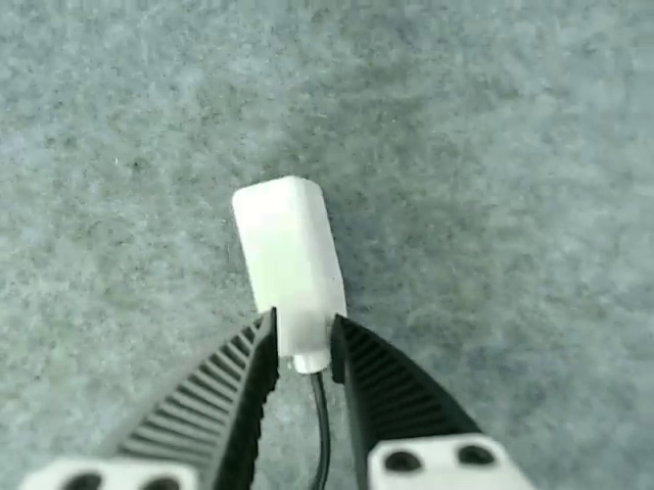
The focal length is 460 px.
Q: Find the distance between the surface at (575, 64) and the camera. Report lengths in cm. Number only.
A: 15.6
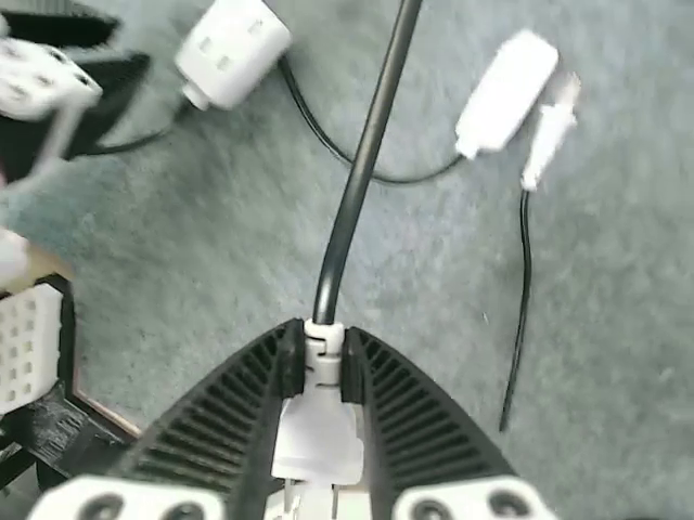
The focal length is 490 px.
Q: Find the distance between the surface at (56, 449) and the camera. Report lengths in cm. Number only.
A: 26.2
